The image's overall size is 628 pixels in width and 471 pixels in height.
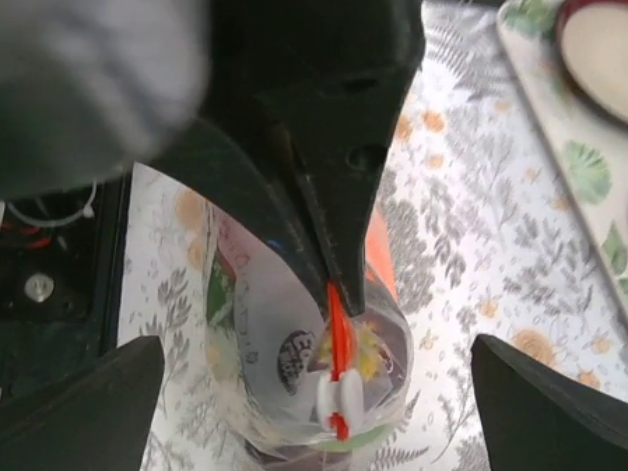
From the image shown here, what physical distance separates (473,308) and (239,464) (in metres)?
0.229

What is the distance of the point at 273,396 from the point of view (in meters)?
0.193

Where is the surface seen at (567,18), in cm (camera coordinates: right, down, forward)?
(27.4, -23.3, 60.4)

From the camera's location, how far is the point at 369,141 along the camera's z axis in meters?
0.105

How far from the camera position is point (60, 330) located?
396mm

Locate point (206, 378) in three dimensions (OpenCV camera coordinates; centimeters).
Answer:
(-7.9, 10.5, 39.8)

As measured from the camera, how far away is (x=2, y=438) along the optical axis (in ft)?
0.253

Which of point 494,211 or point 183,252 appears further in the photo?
point 494,211

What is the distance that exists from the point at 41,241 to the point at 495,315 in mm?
369

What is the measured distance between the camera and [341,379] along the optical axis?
0.141 meters

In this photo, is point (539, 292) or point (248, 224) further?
point (539, 292)

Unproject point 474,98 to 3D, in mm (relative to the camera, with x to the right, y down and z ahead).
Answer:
(161, -136, 557)

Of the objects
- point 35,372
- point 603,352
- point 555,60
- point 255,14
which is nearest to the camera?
point 255,14

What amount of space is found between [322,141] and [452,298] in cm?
38.4

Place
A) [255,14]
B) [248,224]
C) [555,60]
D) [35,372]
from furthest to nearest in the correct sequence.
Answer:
[555,60]
[35,372]
[248,224]
[255,14]

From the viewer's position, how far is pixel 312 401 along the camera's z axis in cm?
18.1

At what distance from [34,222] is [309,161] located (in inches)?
14.60

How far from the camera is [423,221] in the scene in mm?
488

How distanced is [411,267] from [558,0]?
37.3cm

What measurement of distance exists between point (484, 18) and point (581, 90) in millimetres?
128

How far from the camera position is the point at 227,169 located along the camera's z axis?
110 mm

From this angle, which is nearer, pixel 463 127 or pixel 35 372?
pixel 35 372

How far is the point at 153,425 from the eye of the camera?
379 millimetres
